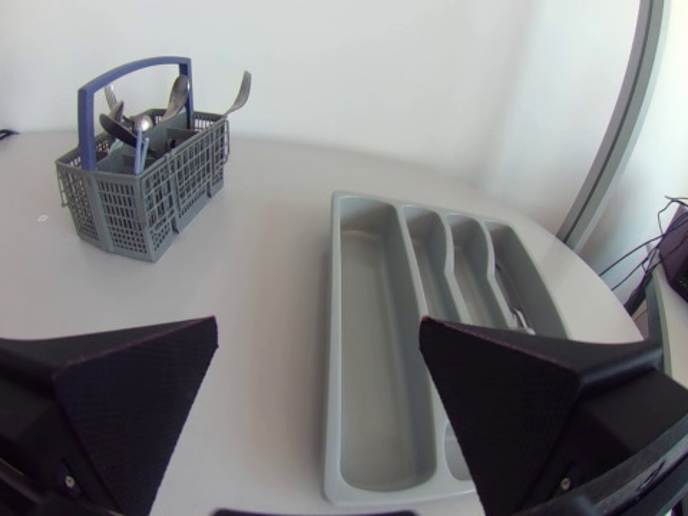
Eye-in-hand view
**Please report the distance between the lens and the surface at [122, 316]. In cm, please. Just the number.**
27.4

**What depth does the camera see the surface at [346, 152] at (cm)? Just the number.**
69.2

**Distance of the surface at [225, 260] from the lens (cm)? Just the number.**
37.0

